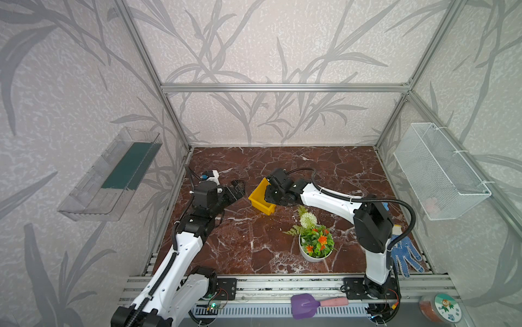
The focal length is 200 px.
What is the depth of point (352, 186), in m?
1.06
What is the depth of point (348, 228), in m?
0.91
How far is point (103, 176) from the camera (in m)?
0.67
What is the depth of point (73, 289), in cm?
56.8
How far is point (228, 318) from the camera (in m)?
0.70
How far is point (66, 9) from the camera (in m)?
0.55
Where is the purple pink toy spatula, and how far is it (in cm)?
(304, 305), 70.6 cm
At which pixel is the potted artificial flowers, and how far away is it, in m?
(316, 241), 0.685 m
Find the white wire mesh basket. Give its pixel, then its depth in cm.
(444, 190), 77.9 cm
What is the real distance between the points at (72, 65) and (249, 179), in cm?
77.1
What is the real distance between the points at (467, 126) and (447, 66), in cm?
26.0
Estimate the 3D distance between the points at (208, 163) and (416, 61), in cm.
114.1
